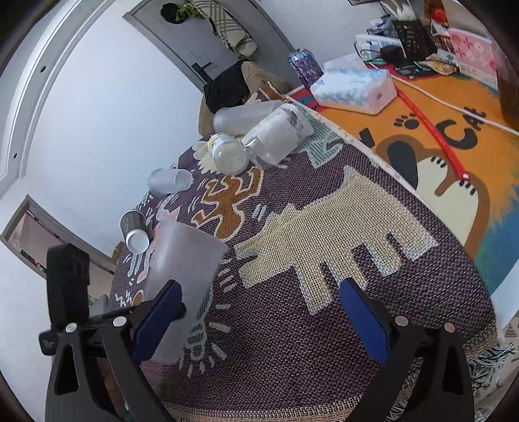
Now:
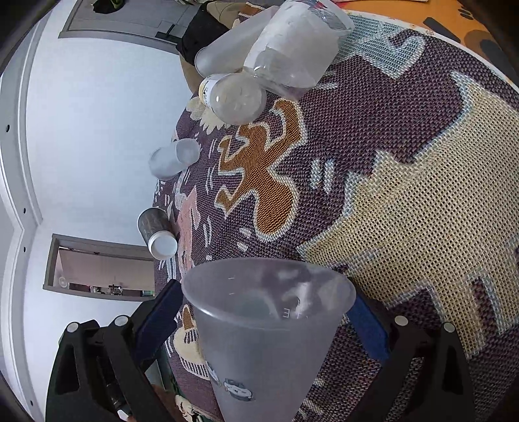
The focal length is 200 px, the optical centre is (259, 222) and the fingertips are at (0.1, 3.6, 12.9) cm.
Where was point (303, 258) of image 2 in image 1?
[236, 251]
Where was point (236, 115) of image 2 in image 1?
[227, 168]
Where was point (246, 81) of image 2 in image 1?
[239, 150]
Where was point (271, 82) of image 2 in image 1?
[252, 156]
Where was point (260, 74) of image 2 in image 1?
[247, 150]
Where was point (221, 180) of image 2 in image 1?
[201, 206]
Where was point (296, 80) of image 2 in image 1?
[268, 157]
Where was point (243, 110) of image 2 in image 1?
[232, 166]
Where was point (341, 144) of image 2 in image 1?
[274, 198]
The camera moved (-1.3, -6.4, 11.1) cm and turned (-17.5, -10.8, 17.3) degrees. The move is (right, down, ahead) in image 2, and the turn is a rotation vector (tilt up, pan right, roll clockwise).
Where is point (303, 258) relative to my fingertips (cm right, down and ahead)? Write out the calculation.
Match in image 1: (236, 251)
Lens distortion: small
With the camera's turn undone = (236, 251) rotated by (17.5, 10.8, -17.3) degrees = (274, 190)
Shift in y = 190 - 258 = -68 px
Pixels from centre = 190 - 222 = -32 px
Depth = (focal length * move down - pixels from centre * move ahead) / shift = (200 * (-6.4) - (-32) * 11.1) / (-68) = (-1280 - (-355.2)) / (-68) = -924.8 / (-68) = 13.6 cm
Right of the camera = (x - centre x) * depth / focal length = (303 - 259) * 13.6 / 200 = 3.0 cm
Down from the camera = (y - centre y) * depth / focal length = (258 - 222) * 13.6 / 200 = 2.4 cm
Offset = (right, down, depth) - fingertips = (3.0, 2.4, 13.6) - (0.1, 3.6, 12.9) = (2.9, -1.2, 0.7) cm
Would the fingertips close on that exact spot? maybe
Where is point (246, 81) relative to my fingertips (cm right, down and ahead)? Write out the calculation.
Match in image 1: (239, 150)
Lens distortion: too large to triangulate
Depth ≈ 17.1 cm
Right of the camera ≈ -1.4 cm
Down from the camera ≈ -14.7 cm
Offset = (right, down, depth) - fingertips = (-1.4, -14.7, 17.1) - (0.1, 3.6, 12.9) = (-1.5, -18.3, 4.2) cm
Would the fingertips close on that exact spot? no
